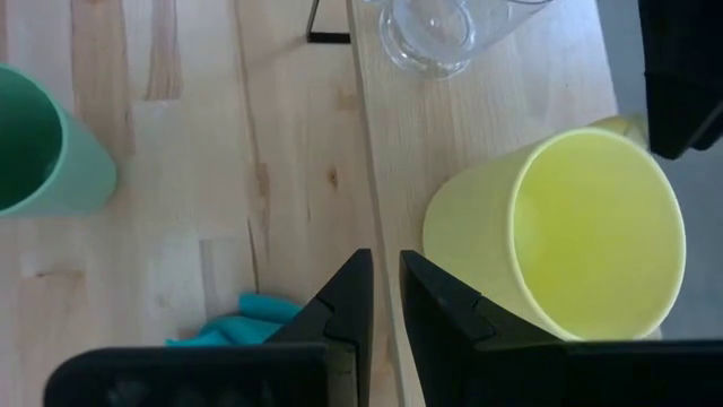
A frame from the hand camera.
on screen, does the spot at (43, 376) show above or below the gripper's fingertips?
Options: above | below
below
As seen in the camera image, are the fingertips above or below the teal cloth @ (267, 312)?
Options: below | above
above
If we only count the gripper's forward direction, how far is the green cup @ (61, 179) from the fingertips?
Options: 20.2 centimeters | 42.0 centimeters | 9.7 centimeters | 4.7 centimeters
9.7 centimeters
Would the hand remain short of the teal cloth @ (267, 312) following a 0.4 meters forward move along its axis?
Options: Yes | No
No
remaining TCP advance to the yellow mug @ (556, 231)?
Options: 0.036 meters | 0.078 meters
0.078 meters
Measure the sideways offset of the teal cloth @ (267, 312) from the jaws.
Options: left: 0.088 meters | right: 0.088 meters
left: 0.088 meters
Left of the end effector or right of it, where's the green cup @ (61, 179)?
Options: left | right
left
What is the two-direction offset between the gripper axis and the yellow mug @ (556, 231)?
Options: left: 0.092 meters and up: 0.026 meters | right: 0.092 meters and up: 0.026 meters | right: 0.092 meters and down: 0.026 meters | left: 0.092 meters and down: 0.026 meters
right: 0.092 meters and down: 0.026 meters
